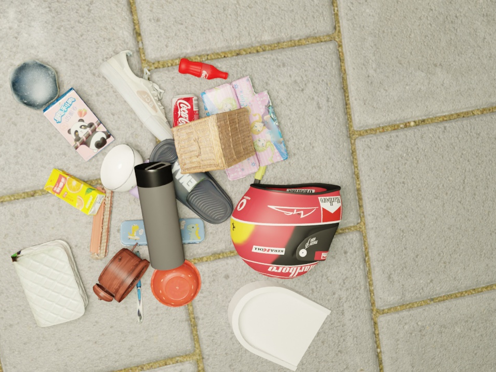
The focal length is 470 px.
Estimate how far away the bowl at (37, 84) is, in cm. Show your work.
Opposite edges: (35, 60), (35, 109)
Real size across the line of sight: about 11.3 cm
Size in pixels = 109 - 60 = 49 px
Distance from the camera = focal length * real size / size in pixels = 470 * 11.3 / 49 = 108.4 cm
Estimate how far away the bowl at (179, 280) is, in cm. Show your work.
Opposite edges: (150, 283), (201, 283)
Real size across the line of sight: about 12.7 cm
Size in pixels = 201 - 150 = 51 px
Distance from the camera = focal length * real size / size in pixels = 470 * 12.7 / 51 = 117.0 cm
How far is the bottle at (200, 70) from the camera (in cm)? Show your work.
Opposite edges: (178, 64), (228, 76)
Real size across the line of sight: about 12.2 cm
Size in pixels = sqrt((228 - 178)^2 + (76 - 64)^2) = 51 px
Distance from the camera = focal length * real size / size in pixels = 470 * 12.2 / 51 = 112.4 cm
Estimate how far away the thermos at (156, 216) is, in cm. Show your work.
Opposite edges: (152, 162), (168, 270)
Real size across the line of sight: about 24.9 cm
Size in pixels = sqrt((168 - 152)^2 + (270 - 162)^2) = 109 px
Distance from the camera = focal length * real size / size in pixels = 470 * 24.9 / 109 = 107.4 cm
